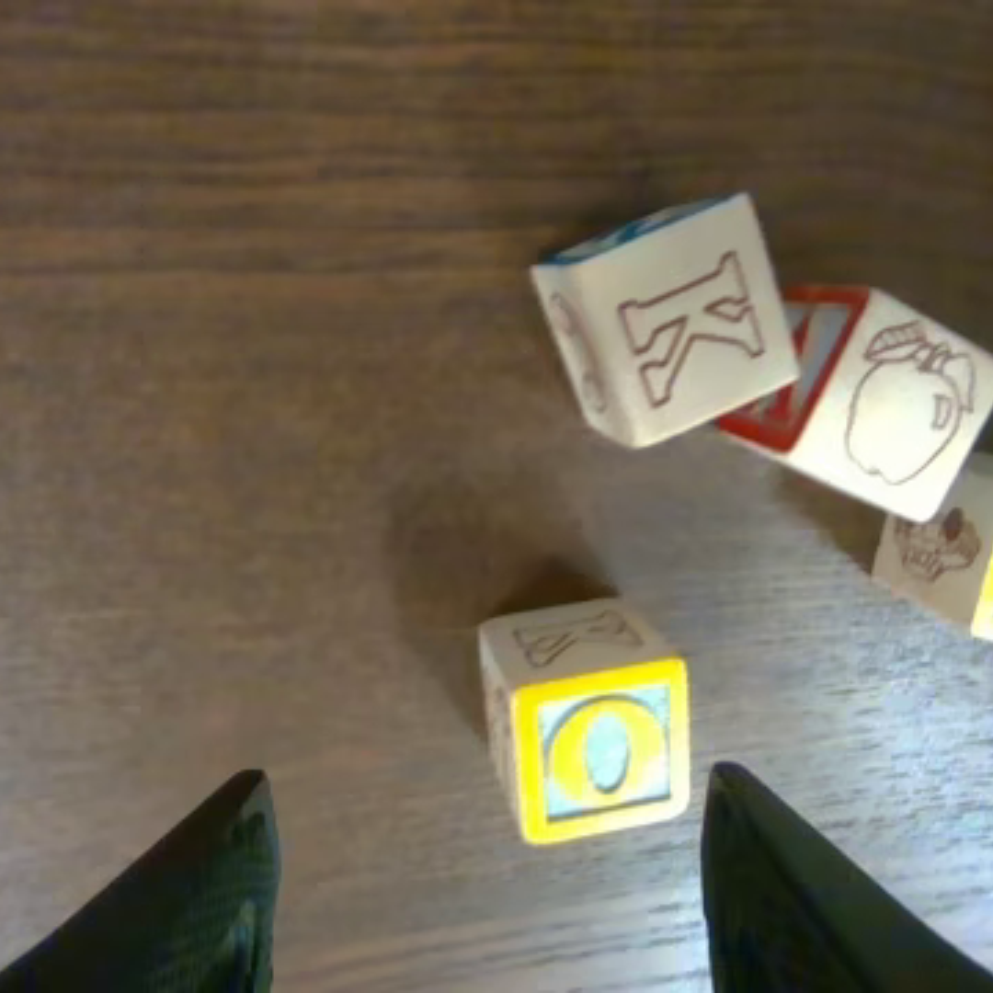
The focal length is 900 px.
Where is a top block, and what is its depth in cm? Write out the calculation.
Position in the image: (663, 299)
Edge pixels: (635, 224), (710, 417)
Size in pixels = √((710 - 635)² + (417 - 224)²) = 207 px
Real size ≈ 3.2 cm
Distance from the camera = focal length × real size / size in pixels = 900 × 3.2 / 207 = 13.9 cm
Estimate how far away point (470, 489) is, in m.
0.168
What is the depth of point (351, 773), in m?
0.177
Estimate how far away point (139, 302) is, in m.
0.149
